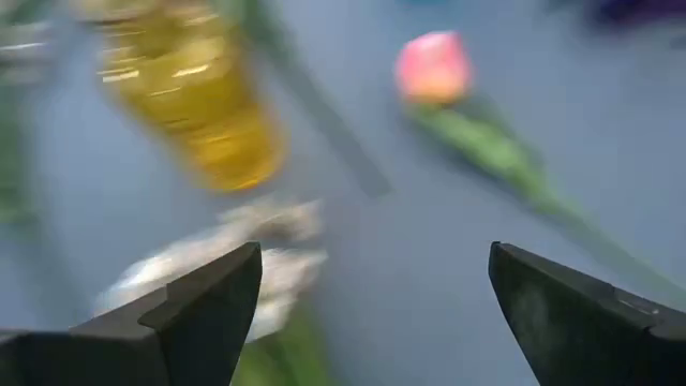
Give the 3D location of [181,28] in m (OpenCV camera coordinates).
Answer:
(-0.065, -0.066, 0.136)

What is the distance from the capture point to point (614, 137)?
0.230 meters

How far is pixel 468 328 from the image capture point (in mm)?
199

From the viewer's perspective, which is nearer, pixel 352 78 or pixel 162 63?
pixel 162 63

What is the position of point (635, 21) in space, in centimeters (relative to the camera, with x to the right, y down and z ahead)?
(21.6, -13.0, 25.7)

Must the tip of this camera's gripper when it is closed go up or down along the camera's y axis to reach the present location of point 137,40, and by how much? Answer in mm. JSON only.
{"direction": "up", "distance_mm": 79}

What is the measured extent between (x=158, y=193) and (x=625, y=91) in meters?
0.330

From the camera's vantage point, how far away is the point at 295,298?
0.208m

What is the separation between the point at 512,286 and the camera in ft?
0.307

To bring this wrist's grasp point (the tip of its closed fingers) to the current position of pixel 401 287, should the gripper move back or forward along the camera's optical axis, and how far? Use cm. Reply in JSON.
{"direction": "forward", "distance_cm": 9.8}

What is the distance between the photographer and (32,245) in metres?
0.223

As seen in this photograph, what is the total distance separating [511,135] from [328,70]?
0.137 meters

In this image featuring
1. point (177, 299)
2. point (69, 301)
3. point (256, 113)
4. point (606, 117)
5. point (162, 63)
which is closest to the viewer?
point (177, 299)

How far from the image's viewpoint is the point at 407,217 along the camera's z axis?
220 mm

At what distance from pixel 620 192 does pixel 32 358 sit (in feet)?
0.911

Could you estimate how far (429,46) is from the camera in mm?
213

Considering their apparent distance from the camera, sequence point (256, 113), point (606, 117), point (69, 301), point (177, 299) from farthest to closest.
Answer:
point (606, 117) > point (69, 301) > point (256, 113) > point (177, 299)

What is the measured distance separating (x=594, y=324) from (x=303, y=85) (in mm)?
228

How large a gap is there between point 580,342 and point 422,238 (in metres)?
0.145

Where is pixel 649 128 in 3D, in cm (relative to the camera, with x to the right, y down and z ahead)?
(20.4, -4.6, 23.2)

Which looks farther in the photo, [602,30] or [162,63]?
[602,30]

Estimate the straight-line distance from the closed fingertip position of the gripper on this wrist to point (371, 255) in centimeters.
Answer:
10.6

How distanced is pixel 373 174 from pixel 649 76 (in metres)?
0.209

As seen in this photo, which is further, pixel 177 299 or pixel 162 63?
pixel 162 63

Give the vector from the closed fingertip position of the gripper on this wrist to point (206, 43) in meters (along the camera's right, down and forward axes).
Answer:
(-0.068, -0.082, 0.033)

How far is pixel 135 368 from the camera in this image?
0.052 m

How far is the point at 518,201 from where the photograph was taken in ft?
0.722
